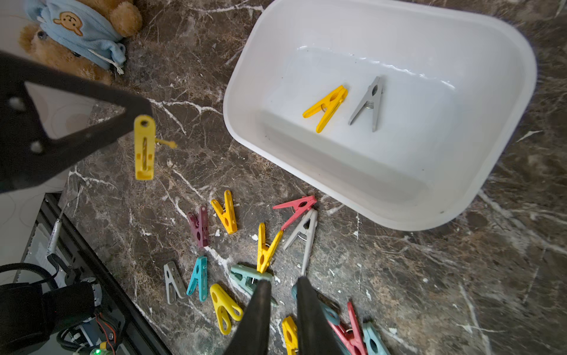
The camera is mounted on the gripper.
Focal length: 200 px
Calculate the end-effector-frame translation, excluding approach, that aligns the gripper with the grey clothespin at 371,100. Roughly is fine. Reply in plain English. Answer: Lining the jaws up with the grey clothespin at 371,100 requires a translation of 4 inches right and 2 inches up.
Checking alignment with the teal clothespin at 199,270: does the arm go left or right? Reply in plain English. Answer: The teal clothespin at 199,270 is positioned to the gripper's left.
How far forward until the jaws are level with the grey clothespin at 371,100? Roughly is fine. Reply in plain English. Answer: The gripper's remaining advance to be level with the grey clothespin at 371,100 is 7 inches.
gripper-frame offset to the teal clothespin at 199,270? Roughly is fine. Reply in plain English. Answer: In the gripper frame, the offset from the fingertips to the teal clothespin at 199,270 is 5 inches left, 6 inches down and 5 inches forward.
